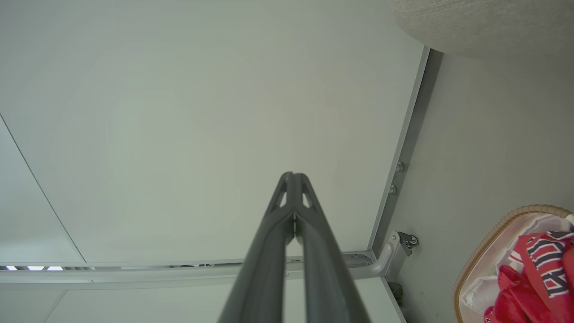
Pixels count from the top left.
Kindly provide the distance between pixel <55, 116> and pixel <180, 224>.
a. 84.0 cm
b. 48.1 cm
b

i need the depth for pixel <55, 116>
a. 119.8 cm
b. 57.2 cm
b

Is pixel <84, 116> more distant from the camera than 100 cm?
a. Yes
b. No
b

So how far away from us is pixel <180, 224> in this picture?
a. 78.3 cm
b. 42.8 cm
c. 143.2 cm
a

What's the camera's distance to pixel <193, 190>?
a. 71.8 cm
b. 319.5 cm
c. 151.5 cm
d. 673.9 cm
a

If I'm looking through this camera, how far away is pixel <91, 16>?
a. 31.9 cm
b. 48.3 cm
b

